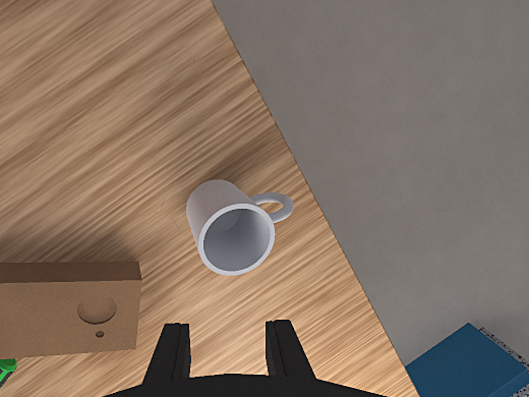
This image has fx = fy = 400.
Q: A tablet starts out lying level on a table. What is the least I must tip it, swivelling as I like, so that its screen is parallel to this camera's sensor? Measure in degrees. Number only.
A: 31
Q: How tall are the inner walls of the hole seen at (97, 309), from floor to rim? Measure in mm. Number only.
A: 3
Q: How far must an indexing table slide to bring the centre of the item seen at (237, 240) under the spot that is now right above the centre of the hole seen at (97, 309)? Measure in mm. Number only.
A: 151
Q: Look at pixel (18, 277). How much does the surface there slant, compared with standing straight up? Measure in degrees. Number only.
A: 1
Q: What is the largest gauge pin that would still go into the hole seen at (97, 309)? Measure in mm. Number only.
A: 36
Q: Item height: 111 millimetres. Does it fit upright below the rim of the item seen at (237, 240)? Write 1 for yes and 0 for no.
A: 0
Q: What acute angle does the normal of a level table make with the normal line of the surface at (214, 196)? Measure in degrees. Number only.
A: 87
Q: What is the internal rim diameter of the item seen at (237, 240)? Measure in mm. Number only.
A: 62
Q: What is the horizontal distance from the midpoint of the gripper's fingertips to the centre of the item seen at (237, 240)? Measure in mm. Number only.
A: 118
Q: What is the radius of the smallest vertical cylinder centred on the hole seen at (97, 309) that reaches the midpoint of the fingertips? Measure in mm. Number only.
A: 179
